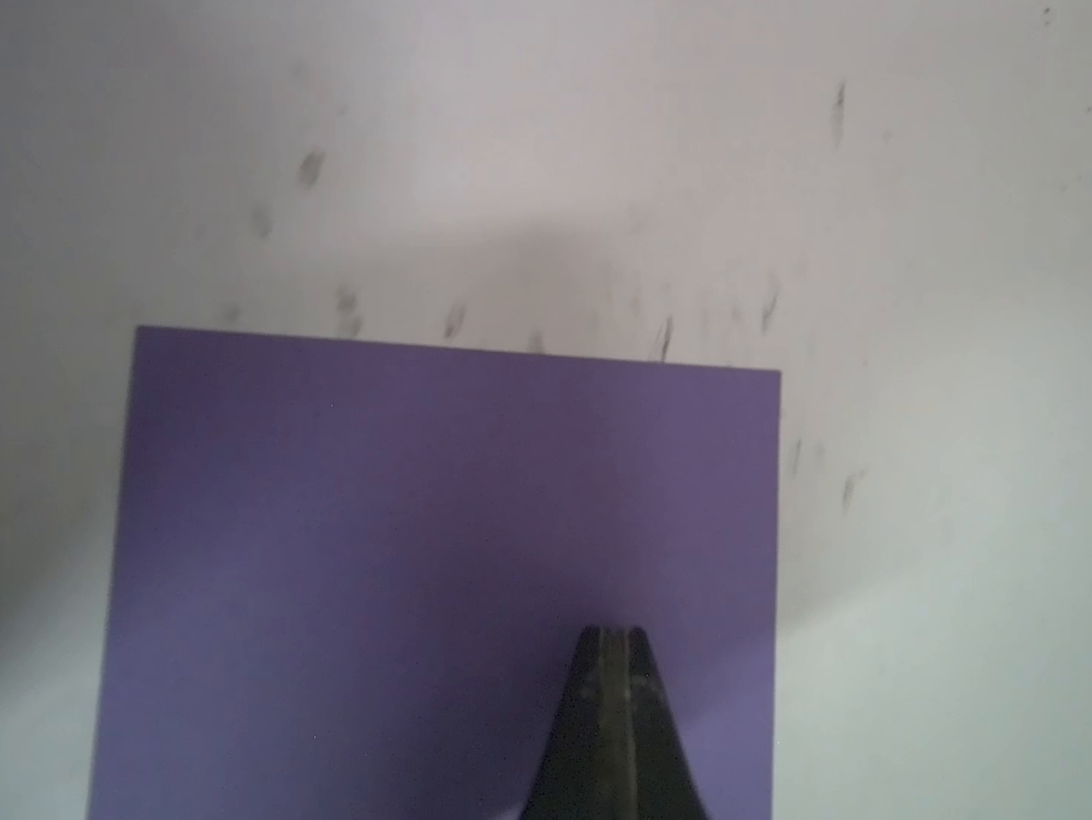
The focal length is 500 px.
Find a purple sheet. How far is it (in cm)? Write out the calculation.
Position in the image: (431, 545)
Edge pixels: (113, 573), (775, 586)
Span in the image = sqrt((775 - 113)^2 + (586 - 573)^2) = 662 px
Physical span ≈ 11.0 cm
Depth = focal length * physical span / span in the image = 500 * 11.0 / 662 = 8.3 cm
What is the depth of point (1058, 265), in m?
0.14
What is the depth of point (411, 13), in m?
0.09
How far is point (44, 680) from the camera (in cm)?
6.8
